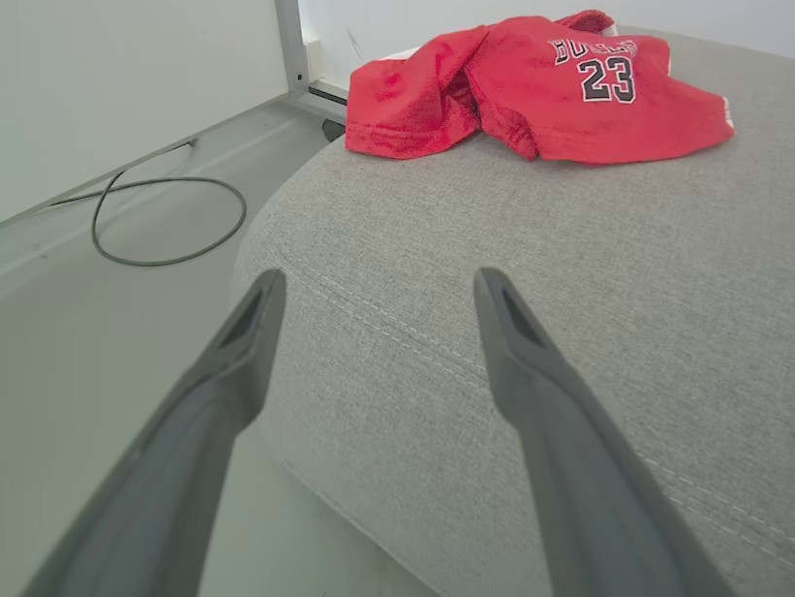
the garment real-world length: 219 mm
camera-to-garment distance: 280 mm
